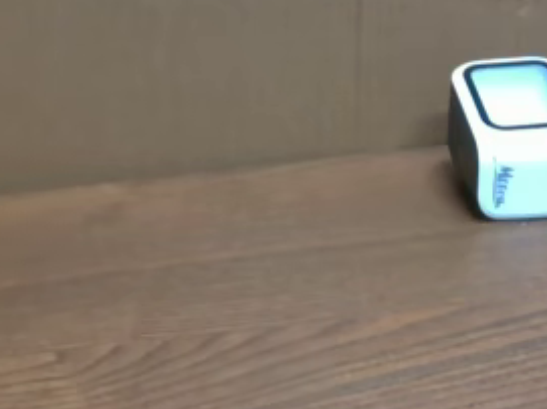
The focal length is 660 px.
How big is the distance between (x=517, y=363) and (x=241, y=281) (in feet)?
0.583

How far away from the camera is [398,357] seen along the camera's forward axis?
368 mm

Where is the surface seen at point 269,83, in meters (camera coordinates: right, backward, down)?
(-0.005, -0.600, -0.108)

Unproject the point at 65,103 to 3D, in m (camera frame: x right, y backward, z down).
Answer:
(-0.187, -0.579, -0.090)

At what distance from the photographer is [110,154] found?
60.3cm

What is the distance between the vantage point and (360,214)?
52.6cm

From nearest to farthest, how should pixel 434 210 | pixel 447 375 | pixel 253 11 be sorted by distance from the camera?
pixel 447 375, pixel 434 210, pixel 253 11

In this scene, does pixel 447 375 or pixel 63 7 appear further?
pixel 63 7

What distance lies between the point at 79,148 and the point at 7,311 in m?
0.214

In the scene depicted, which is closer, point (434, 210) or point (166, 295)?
point (166, 295)

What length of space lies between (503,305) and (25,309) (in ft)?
1.005

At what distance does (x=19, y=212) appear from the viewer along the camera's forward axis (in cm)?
56.0

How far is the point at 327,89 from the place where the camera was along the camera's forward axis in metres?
0.612

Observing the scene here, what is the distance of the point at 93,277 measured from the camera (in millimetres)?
457

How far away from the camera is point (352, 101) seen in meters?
0.619

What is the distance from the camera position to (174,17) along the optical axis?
565 mm

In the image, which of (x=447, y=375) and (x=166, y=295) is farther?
(x=166, y=295)

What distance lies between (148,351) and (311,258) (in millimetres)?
143

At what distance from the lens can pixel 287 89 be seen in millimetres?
606

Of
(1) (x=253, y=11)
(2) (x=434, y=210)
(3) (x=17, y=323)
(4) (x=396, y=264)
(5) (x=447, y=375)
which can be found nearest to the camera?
(5) (x=447, y=375)

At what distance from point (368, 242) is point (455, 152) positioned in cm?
13.1

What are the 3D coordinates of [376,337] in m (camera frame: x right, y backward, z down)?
(0.059, -0.385, 0.078)

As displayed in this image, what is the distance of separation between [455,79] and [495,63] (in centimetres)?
3.8
